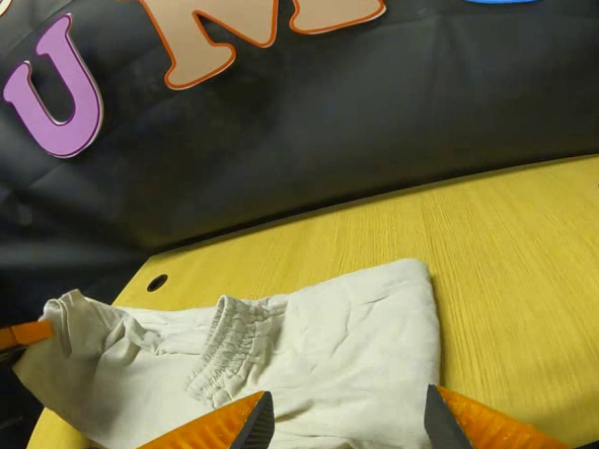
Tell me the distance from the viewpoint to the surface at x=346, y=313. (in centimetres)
About 31.6 cm.
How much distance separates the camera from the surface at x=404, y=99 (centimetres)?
46.0 cm or so.
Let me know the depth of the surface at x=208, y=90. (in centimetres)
48.3 cm or so.
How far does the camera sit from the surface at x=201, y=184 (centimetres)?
Maybe 59.4 cm.
